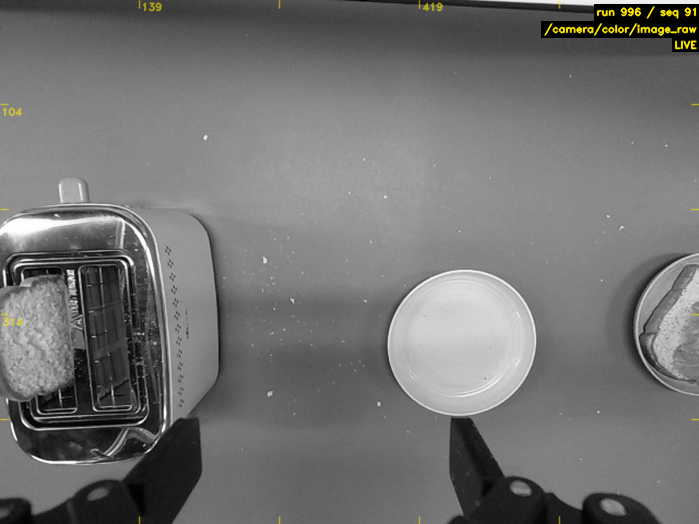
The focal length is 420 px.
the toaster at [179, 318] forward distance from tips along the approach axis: 26.7 cm
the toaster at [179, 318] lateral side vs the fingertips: left
